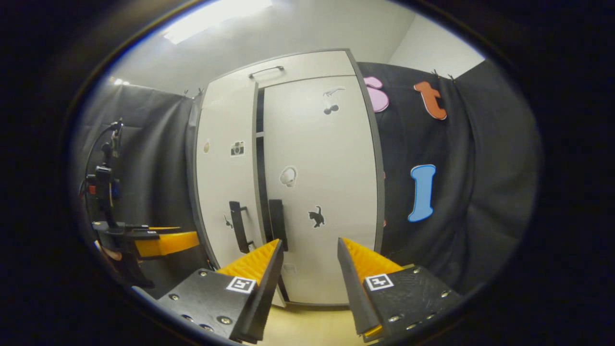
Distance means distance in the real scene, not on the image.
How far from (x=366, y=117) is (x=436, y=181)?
1.796 feet

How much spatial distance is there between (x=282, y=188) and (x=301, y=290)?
35.9 centimetres

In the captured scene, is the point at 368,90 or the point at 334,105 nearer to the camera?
the point at 334,105

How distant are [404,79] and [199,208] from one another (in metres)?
1.08

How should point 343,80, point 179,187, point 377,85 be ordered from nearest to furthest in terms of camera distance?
point 343,80
point 377,85
point 179,187

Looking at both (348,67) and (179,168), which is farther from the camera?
(179,168)

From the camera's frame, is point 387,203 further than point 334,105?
Yes

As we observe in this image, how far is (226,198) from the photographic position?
0.32 m

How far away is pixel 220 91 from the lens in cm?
39.6

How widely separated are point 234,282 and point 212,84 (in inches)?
26.09

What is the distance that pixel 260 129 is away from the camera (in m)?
0.37

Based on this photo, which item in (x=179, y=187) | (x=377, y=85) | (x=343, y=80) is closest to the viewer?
(x=343, y=80)

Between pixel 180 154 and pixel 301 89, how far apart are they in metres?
0.82

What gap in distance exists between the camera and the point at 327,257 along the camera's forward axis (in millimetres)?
329

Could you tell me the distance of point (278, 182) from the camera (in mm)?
352

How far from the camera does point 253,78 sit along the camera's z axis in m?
0.38

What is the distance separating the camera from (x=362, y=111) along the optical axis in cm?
30.7

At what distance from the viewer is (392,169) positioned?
584 mm

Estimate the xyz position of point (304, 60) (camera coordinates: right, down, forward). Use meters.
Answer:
(-0.013, -0.408, 0.351)

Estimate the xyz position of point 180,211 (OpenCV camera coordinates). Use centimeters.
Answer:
(-73.5, 22.7, 64.6)

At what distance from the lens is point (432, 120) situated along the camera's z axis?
51.9 cm

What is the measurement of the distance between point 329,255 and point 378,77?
87.0 centimetres

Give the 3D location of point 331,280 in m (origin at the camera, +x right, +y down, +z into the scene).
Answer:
(0.061, 0.319, 0.329)
